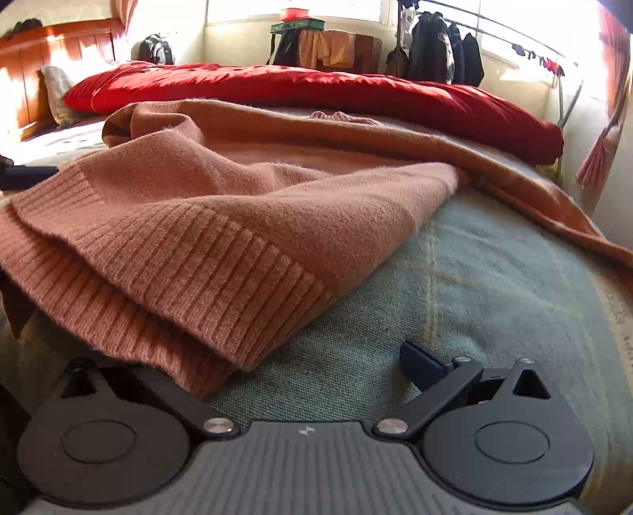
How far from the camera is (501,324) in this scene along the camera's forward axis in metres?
0.16

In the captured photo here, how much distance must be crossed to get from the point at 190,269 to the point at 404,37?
2181 mm

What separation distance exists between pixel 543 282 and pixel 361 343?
0.19 metres

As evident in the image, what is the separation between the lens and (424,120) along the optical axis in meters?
0.66

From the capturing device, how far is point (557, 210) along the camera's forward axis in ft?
0.95

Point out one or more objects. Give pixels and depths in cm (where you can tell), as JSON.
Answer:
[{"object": "rolled red duvet", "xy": [316, 91], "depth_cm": 65.6}, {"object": "wooden headboard", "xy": [40, 71]}, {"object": "ribbed hem", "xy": [166, 269], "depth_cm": 9.8}, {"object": "stool", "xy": [300, 28], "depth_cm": 136.9}, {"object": "backpack", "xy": [156, 49], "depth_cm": 132.2}, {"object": "orange-brown cloth", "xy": [356, 131], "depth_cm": 36.1}]

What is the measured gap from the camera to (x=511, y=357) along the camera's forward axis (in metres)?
0.14

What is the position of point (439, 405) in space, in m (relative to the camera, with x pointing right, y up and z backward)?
(0.034, -0.033, -0.064)

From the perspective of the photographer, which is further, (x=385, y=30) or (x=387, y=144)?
(x=385, y=30)

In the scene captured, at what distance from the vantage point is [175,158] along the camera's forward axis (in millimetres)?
158

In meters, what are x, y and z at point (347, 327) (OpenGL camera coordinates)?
(0.021, -0.027, -0.150)

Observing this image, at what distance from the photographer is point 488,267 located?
0.670 feet

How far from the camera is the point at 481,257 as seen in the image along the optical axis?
21.5 cm

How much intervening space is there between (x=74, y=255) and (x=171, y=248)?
0.04 m

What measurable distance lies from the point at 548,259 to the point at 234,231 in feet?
0.98

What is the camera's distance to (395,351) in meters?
0.14

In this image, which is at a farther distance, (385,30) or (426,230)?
(385,30)

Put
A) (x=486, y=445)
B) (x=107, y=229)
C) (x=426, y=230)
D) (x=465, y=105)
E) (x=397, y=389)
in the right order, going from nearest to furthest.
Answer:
(x=486, y=445), (x=107, y=229), (x=397, y=389), (x=426, y=230), (x=465, y=105)
